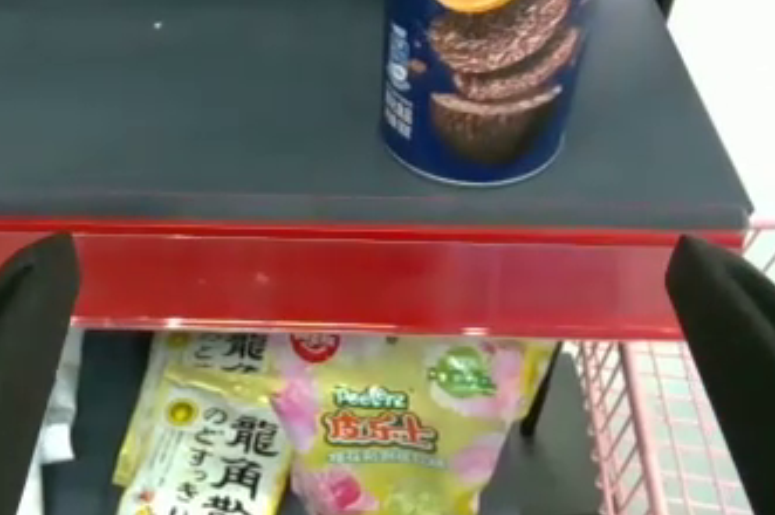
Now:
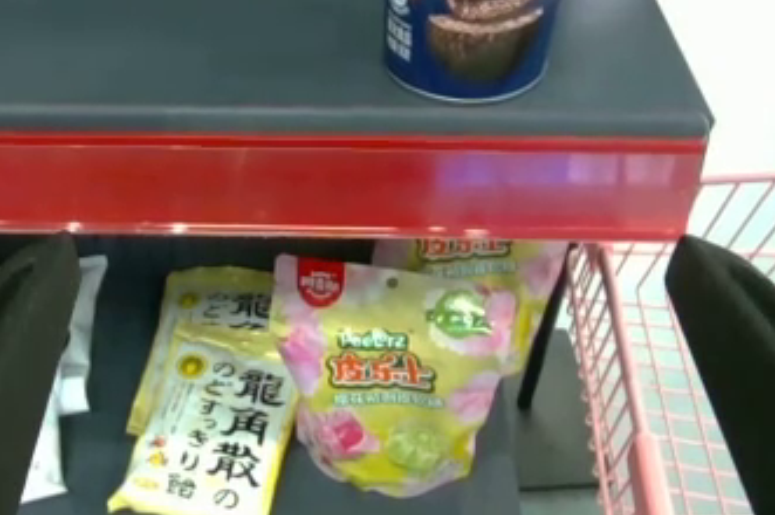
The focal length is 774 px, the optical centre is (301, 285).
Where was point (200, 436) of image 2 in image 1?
[189, 489]
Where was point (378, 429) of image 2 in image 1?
[376, 488]
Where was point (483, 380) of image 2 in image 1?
[487, 441]
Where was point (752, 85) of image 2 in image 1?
[759, 98]
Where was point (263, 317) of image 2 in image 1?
[257, 359]
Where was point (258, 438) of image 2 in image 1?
[251, 492]
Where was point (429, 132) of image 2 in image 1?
[432, 220]
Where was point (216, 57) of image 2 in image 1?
[196, 127]
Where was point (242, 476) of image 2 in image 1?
out of view
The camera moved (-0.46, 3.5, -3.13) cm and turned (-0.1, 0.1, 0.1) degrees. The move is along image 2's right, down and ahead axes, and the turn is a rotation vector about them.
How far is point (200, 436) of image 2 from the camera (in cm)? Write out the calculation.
In image 1: (189, 489)
Lens distortion: small
Without the rotation = (189, 489) rotated by (0.1, -0.1, -0.1) degrees = (188, 488)
Shift in y = 488 - 436 = 52 px
Pixels from centre = 488 - 285 = 203 px
Depth = (focal length * move down - pixels from centre * move ahead) / shift = (774 * 3.5 - 203 * (-3.13)) / 52 = (2709 - (-635.39)) / 52 = 3344.39 / 52 = 64.3 cm
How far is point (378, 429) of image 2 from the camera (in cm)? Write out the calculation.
In image 1: (376, 488)
Lens distortion: small
Without the rotation = (376, 488) rotated by (0.1, -0.1, -0.1) degrees = (375, 486)
Shift in y = 486 - 429 = 57 px
Pixels from centre = 486 - 285 = 201 px
Depth = (focal length * move down - pixels from centre * move ahead) / shift = (774 * 3.5 - 201 * (-3.13)) / 57 = (2709 - (-629.13)) / 57 = 3338.13 / 57 = 58.6 cm
